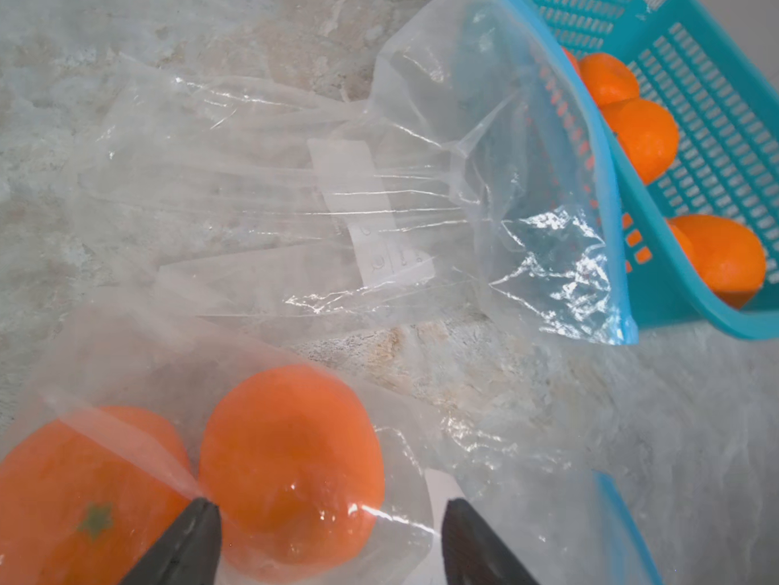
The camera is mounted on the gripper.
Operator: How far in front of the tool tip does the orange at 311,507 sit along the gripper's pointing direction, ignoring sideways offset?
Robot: 29 millimeters
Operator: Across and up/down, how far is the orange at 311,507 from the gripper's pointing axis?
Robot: Left by 10 millimeters; down by 43 millimeters
